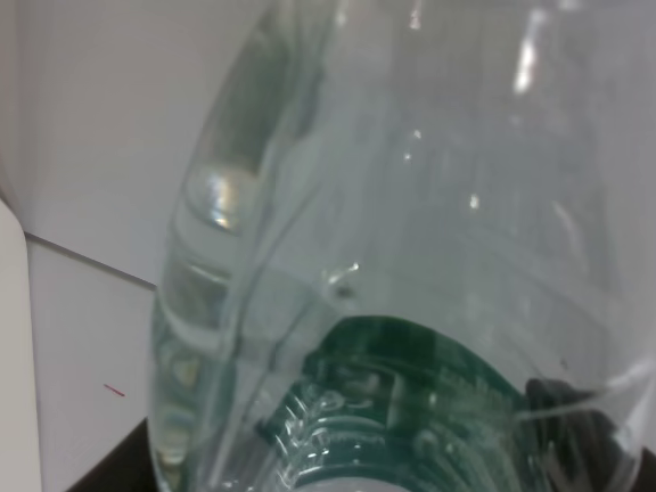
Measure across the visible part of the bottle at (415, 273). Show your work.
True size ≈ 19.9 cm
Edges: (163, 273), (654, 273)
Size in the image = 654 - 163 = 491 px
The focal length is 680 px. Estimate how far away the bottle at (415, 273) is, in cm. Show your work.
Depth = focal length * true size / size in the image = 680 * 19.9 / 491 = 27.6 cm
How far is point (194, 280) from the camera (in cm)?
29.8
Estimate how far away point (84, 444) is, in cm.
38.3
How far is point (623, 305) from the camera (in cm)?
25.0
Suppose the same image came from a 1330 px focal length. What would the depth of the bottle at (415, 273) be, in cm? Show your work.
Depth = focal length * true size / size in the image = 1330 * 19.9 / 491 = 53.9 cm
